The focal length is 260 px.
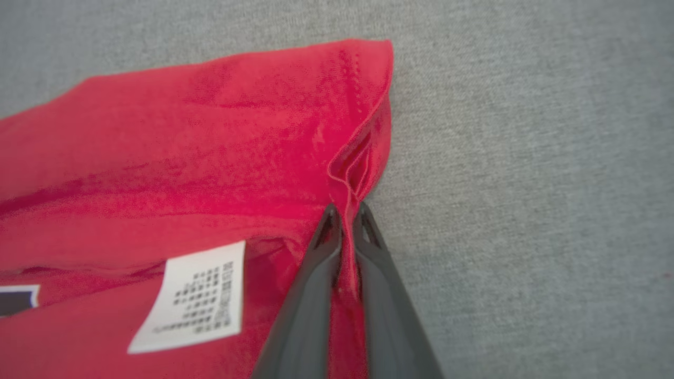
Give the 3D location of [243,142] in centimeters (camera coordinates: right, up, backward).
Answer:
(-3.5, 1.7, -9.8)

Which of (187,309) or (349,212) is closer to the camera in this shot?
(187,309)

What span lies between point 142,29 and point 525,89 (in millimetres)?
169

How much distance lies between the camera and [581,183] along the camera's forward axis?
92mm

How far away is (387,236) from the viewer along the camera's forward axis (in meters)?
0.095

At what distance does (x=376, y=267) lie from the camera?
6.9 cm

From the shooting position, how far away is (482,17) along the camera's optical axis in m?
0.103

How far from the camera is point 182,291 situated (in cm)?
7.3

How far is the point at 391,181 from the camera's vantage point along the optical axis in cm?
9.7

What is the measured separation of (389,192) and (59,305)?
141 mm

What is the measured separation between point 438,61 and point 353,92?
0.038 metres

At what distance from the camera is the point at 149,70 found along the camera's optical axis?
0.338 feet

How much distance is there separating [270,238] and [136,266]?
0.171ft

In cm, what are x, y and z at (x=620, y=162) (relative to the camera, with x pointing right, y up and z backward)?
(10.4, 1.0, -9.1)

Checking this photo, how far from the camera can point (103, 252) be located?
3.80 inches

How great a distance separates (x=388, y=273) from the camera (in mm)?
68

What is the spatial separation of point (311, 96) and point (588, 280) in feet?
0.394

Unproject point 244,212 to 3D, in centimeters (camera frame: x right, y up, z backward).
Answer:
(-3.5, -0.9, -9.9)

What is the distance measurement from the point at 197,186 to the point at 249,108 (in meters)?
0.036

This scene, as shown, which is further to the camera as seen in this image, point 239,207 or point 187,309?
point 239,207

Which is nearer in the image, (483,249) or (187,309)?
(187,309)
